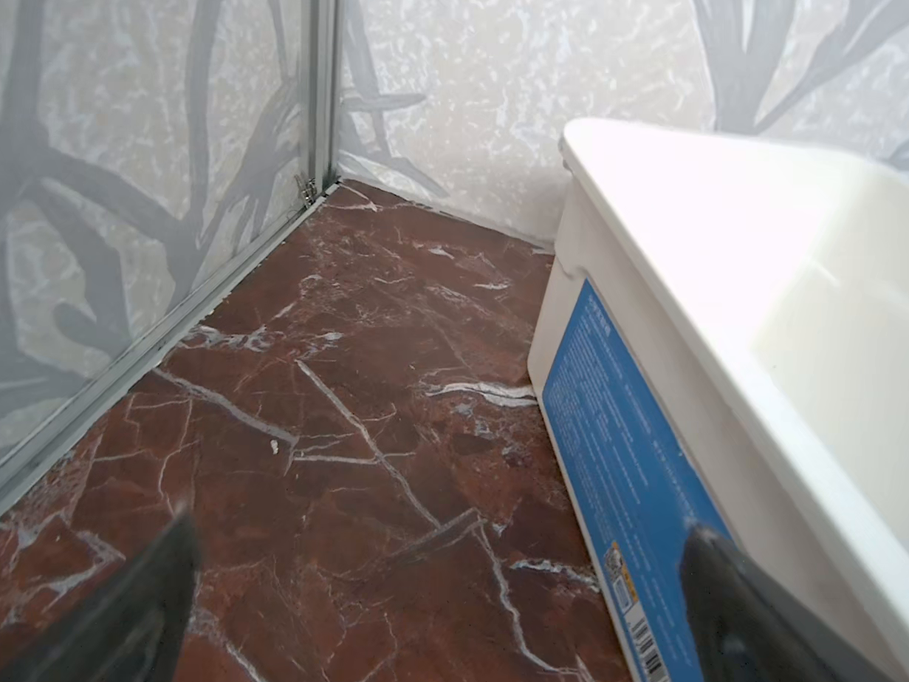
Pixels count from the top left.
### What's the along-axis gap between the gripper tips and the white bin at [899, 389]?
Estimated 17.5 cm.

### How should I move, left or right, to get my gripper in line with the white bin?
I'm going with right.

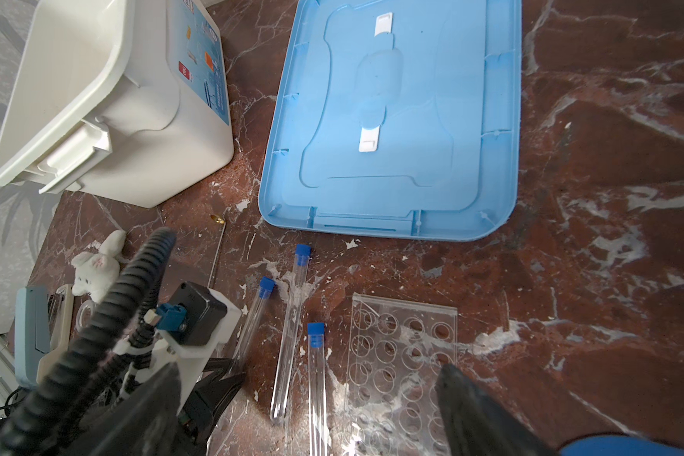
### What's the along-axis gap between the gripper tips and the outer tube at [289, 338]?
Estimated 13.0 cm.

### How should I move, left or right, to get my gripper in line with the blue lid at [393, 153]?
I'm going with right.

